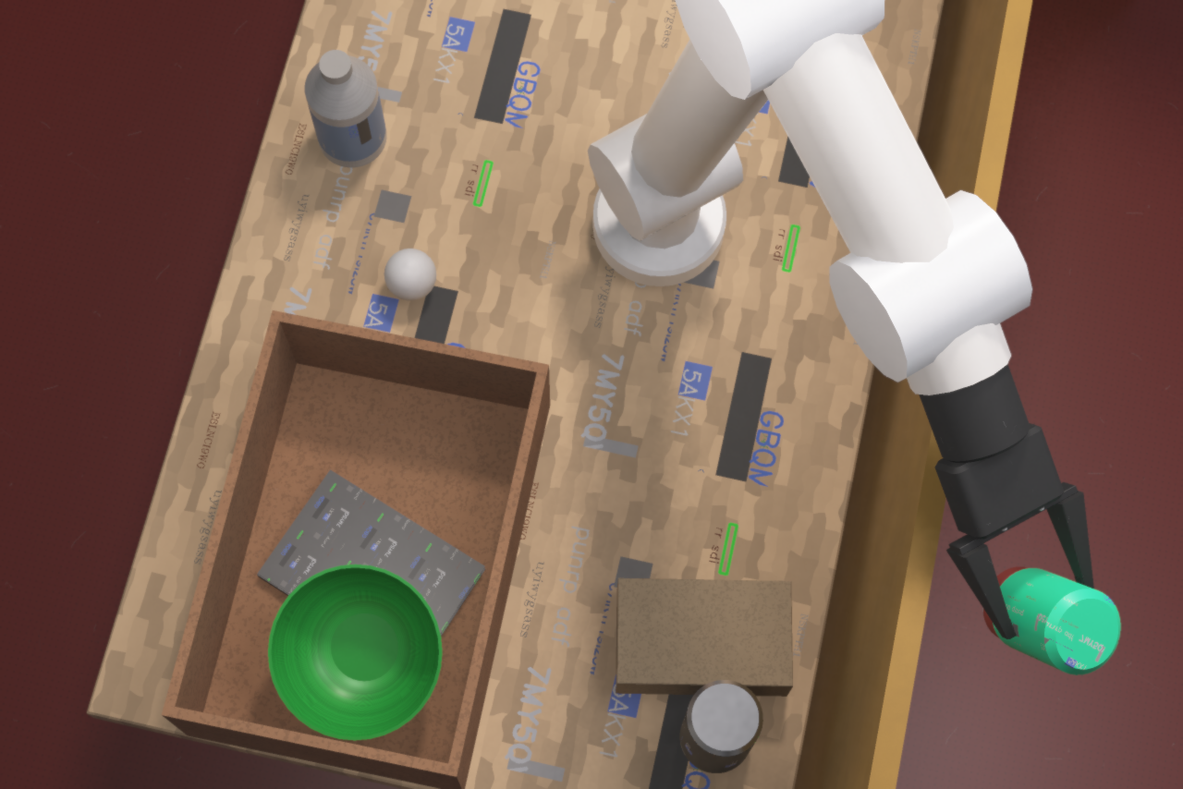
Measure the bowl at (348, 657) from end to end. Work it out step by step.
Actual size ≈ 15.5 cm
Edge pixels: (293, 713), (416, 590)
Size in the image = √((416 − 293)² + (713 − 590)²) = 174 px
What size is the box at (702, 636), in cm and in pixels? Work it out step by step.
Actual size ≈ 15.8 cm
Edge pixels: (617, 635), (791, 638)
Size in the image = √((791 − 617)² + (638 − 635)²) = 174 px
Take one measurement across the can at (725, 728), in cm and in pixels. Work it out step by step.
Actual size ≈ 6.3 cm
Edge pixels: (686, 714), (756, 739)
Size in the image = √((756 − 686)² + (739 − 714)²) = 74 px
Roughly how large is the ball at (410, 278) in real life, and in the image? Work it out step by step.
Actual size ≈ 5.0 cm
Edge pixels: (410, 248), (410, 300)
Size in the image = 300 − 248 = 52 px
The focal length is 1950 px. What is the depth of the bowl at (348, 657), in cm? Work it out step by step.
Distance from the camera = focal length × actual size / size in the image = 1950 × 15.5 / 174 = 173.7 cm
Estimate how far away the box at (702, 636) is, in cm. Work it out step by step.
Distance from the camera = focal length × actual size / size in the image = 1950 × 15.8 / 174 = 177.1 cm
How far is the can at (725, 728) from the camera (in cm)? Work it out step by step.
Distance from the camera = focal length × actual size / size in the image = 1950 × 6.3 / 74 = 166.0 cm
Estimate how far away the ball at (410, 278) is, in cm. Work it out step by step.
Distance from the camera = focal length × actual size / size in the image = 1950 × 5.0 / 52 = 187.5 cm
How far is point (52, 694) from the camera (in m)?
2.438
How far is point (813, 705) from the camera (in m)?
2.061
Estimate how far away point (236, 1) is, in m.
2.746
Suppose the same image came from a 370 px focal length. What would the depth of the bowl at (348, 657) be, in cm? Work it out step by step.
Distance from the camera = focal length × actual size / size in the image = 370 × 15.5 / 174 = 33.0 cm
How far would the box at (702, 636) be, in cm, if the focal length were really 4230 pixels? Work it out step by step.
Distance from the camera = focal length × actual size / size in the image = 4230 × 15.8 / 174 = 384.1 cm
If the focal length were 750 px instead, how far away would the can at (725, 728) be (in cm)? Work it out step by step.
Distance from the camera = focal length × actual size / size in the image = 750 × 6.3 / 74 = 63.9 cm
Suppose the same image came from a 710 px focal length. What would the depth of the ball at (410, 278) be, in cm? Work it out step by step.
Distance from the camera = focal length × actual size / size in the image = 710 × 5.0 / 52 = 68.3 cm
